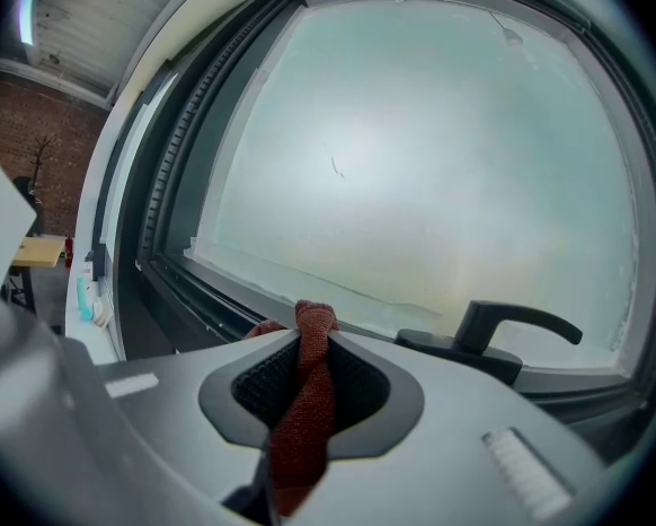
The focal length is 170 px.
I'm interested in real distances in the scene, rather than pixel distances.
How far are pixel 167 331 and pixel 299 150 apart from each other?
0.302m

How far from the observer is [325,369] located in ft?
0.316

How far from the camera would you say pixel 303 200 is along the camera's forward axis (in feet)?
0.601

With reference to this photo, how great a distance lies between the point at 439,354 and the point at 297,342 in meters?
0.101

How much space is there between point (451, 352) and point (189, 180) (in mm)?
378

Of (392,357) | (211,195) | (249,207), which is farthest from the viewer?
(211,195)

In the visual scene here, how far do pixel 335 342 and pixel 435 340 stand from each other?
89mm

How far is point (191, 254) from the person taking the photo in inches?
9.43

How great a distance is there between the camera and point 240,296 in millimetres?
166

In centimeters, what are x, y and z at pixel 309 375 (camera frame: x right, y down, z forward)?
(-1.0, 6.8, 9.4)

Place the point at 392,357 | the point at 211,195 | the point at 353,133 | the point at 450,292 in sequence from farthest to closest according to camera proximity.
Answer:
the point at 211,195
the point at 353,133
the point at 450,292
the point at 392,357

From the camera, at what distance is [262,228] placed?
0.661 ft

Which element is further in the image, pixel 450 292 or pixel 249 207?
pixel 249 207

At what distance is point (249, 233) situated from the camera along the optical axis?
0.208 meters

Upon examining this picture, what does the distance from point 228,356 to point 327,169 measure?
18.8 cm

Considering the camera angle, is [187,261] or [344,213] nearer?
[344,213]

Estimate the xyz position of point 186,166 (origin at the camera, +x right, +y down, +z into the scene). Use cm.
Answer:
(-21.7, -14.6, 18.8)

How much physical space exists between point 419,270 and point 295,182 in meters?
0.164

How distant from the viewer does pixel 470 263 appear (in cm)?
13.3

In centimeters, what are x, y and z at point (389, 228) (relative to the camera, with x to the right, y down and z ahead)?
(5.9, -3.2, 15.6)

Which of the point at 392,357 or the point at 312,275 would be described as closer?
the point at 392,357

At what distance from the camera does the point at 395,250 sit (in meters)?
0.155

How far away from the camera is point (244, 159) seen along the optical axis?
0.214 meters
